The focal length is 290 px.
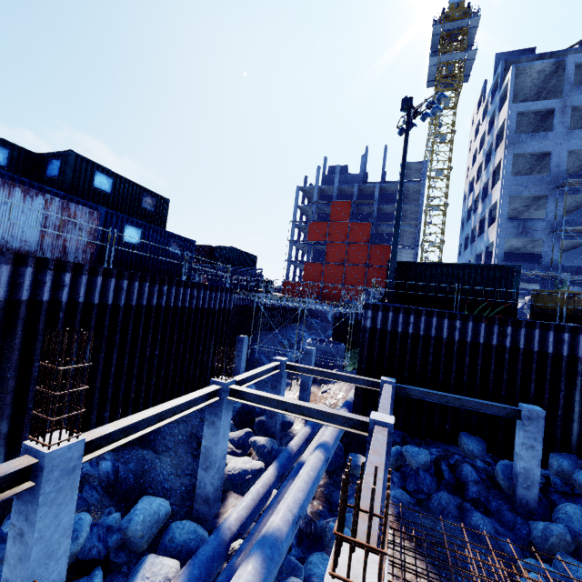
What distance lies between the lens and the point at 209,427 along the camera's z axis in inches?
364

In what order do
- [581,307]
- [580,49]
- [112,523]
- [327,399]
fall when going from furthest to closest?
[580,49]
[327,399]
[581,307]
[112,523]

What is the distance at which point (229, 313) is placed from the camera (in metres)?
17.6

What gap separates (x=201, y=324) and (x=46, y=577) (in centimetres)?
1099

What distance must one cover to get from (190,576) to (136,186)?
1710 cm

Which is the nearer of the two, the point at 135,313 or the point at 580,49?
the point at 135,313

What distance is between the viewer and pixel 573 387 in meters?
12.0

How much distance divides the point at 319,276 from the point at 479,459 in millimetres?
44312

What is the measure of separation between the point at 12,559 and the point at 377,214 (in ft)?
201

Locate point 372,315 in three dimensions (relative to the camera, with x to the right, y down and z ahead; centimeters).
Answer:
(420, 124, 1502)

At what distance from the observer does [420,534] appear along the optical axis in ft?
31.5

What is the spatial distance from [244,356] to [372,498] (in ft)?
59.8

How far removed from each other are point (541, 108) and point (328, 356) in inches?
1168

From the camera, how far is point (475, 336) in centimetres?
1344

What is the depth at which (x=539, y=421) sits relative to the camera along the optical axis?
407 inches

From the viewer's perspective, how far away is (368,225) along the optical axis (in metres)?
52.9

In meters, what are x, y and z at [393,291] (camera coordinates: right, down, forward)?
(5.45, 0.02, 15.50)

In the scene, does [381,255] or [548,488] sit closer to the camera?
[548,488]

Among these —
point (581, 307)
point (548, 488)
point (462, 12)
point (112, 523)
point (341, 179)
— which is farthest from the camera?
point (341, 179)

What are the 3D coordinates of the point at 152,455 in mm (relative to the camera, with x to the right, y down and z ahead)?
(-5201, 6156, 10914)

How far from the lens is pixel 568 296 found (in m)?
13.9

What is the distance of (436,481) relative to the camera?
11.7 metres

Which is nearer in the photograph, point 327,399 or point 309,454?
point 309,454
